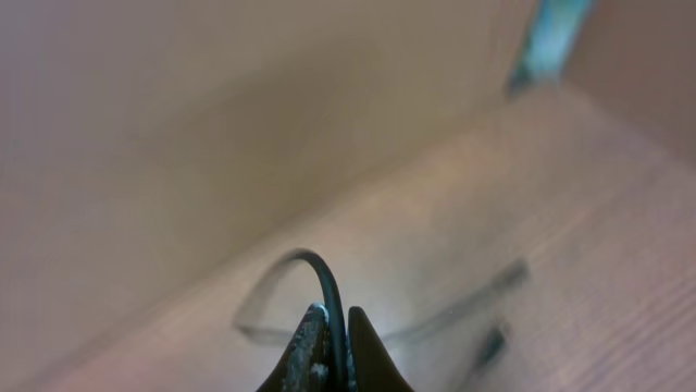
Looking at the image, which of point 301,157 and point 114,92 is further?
point 301,157

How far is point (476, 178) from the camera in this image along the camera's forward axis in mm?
380

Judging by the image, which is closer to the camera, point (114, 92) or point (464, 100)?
point (114, 92)

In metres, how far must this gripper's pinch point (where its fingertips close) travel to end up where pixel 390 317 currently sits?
0.246

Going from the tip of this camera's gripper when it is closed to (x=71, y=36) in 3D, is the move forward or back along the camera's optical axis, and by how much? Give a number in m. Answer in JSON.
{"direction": "forward", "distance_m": 0.073}

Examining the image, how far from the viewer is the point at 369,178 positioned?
40.1 centimetres

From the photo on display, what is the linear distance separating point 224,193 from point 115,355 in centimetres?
20.8

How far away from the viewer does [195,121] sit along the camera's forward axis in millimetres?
237

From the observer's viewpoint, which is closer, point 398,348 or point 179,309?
point 398,348

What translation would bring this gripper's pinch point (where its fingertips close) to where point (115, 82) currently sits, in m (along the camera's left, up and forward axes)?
(0.126, 0.097, 0.098)

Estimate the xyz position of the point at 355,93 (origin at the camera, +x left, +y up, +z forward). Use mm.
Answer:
(-8, 86, 300)

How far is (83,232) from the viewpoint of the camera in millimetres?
250

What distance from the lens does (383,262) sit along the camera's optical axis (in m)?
0.350

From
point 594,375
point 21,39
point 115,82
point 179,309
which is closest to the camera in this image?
point 21,39

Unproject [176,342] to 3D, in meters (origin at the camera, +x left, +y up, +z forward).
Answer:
(0.165, -0.145, 0.342)

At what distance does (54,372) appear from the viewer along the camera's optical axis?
0.344 metres

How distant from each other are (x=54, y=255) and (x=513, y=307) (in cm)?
36.8

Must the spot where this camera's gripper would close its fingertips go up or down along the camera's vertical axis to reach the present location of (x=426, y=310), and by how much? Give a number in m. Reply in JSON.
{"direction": "down", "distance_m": 0.072}

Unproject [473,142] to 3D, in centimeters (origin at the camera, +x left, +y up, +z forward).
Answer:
(-14.7, 6.0, 40.3)

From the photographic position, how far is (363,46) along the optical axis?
0.884 feet

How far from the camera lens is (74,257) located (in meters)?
0.262

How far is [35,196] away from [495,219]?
1.211 ft

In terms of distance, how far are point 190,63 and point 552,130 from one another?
1.232 ft

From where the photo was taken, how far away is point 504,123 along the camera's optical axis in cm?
40.9

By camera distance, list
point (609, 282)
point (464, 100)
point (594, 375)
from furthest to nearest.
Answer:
point (464, 100)
point (609, 282)
point (594, 375)

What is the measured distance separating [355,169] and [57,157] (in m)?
0.253
